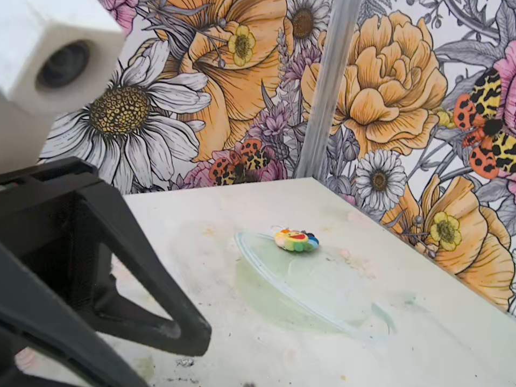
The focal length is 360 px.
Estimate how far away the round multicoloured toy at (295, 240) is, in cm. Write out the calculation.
Real size ≈ 7.1 cm
Edge pixels: (274, 239), (318, 243)
Size in pixels = √((318 − 274)² + (243 − 239)²) = 44 px
Distance = focal length × real size / size in pixels = 360 × 7.1 / 44 = 58.1 cm
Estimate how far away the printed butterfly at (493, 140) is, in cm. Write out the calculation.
Real size ≈ 13.3 cm
Edge pixels: (472, 91), (507, 172)
Size in pixels = √((507 − 472)² + (172 − 91)²) = 88 px
Distance = focal length × real size / size in pixels = 360 × 13.3 / 88 = 54.4 cm
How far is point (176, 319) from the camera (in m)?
0.149
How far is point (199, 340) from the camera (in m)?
0.149
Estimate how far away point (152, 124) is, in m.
0.671
